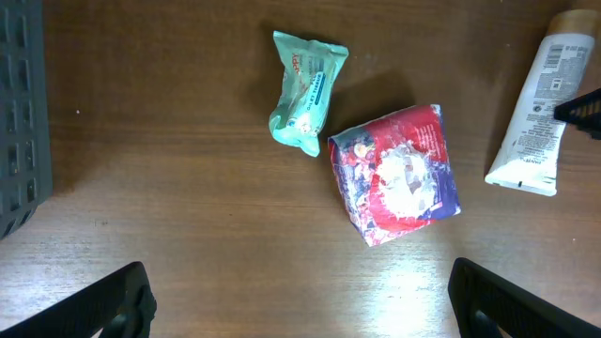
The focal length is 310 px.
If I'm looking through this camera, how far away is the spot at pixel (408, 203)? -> 0.337 m
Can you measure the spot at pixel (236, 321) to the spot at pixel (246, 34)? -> 0.355 m
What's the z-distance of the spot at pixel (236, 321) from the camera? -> 0.396 m
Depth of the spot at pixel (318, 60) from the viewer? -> 0.314 m
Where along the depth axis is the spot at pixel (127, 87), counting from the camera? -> 0.331 m
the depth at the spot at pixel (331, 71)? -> 0.321 m
